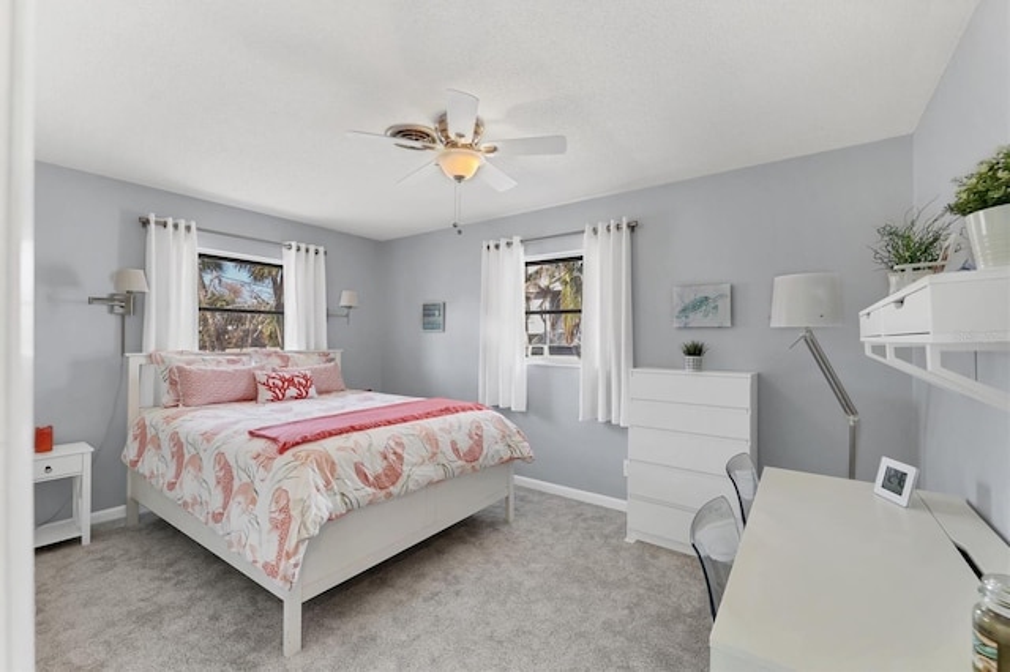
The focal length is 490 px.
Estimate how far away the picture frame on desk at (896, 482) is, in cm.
171.2
